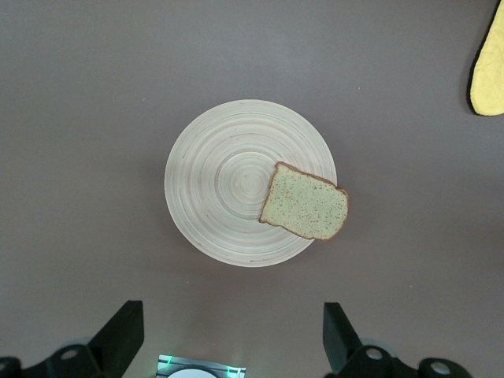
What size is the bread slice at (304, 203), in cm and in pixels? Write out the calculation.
Real size ≈ 13.8 cm
Edges: (269, 191), (345, 218)
Size in the image = sqrt((345 - 269)^2 + (218 - 191)^2) = 81 px
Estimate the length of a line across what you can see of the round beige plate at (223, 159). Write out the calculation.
Real size ≈ 30.0 cm
Edges: (215, 258), (280, 105)
Size in the image = sqrt((280 - 215)^2 + (258 - 105)^2) = 166 px
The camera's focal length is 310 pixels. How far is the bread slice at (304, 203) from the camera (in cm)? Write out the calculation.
Distance = focal length * real size / size in the image = 310 * 13.8 / 81 = 52.8 cm
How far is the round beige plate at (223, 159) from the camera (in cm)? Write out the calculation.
Distance = focal length * real size / size in the image = 310 * 30.0 / 166 = 56.0 cm
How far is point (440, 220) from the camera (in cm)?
58.5
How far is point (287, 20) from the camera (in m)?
0.49
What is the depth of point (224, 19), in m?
0.49
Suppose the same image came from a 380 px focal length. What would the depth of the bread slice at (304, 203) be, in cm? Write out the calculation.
Distance = focal length * real size / size in the image = 380 * 13.8 / 81 = 64.7 cm
